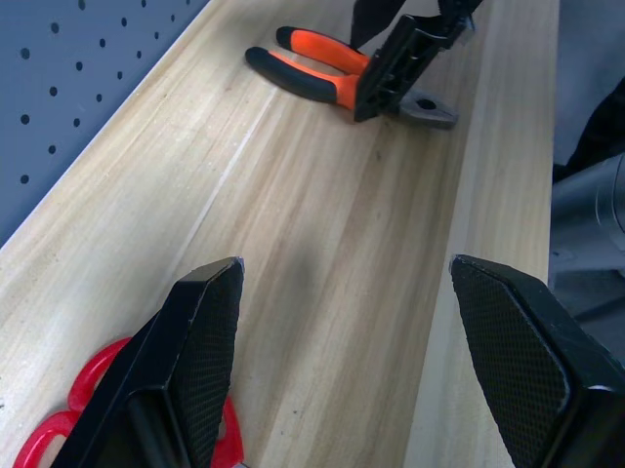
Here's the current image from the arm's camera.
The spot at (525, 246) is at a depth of 0.214 meters.
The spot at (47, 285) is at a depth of 0.206 meters.
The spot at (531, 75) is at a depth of 0.285 meters.
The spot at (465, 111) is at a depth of 0.266 meters.
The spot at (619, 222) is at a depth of 0.318 meters.
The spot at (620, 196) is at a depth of 0.307 meters.
